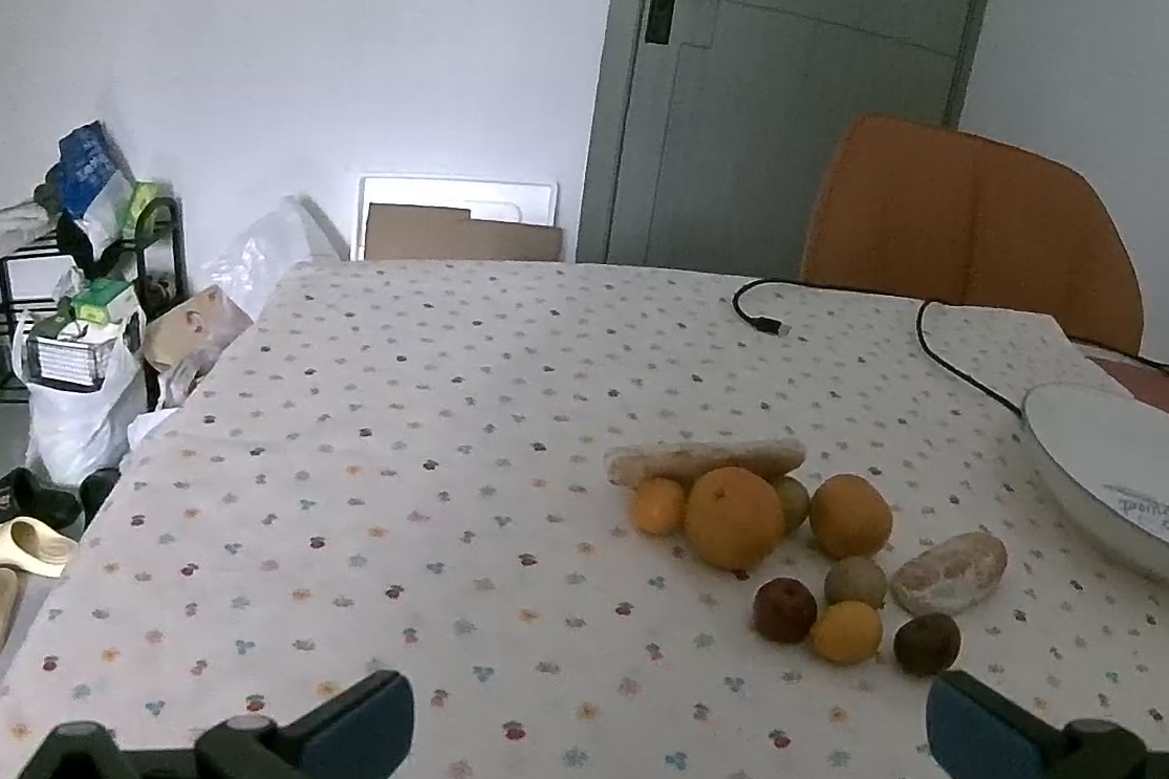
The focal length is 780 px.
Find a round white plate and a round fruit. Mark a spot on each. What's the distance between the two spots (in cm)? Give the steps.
Round white plate: at (1140, 480), depth ≈ 45.4 cm
Round fruit: at (732, 518), depth ≈ 31.2 cm
Gap in the image plane ≈ 28.6 cm
Depth gap = 45.4 - 31.2 = 14.2 cm
Distance = √(gap in the image plane² + depth gap²) = √(28.6² + 14.2²) = 31.9 cm
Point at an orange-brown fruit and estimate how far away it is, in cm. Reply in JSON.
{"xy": [656, 504], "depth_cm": 32.9}
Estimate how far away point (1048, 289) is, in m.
0.878
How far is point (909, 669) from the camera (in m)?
0.286
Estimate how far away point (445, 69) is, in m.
1.483
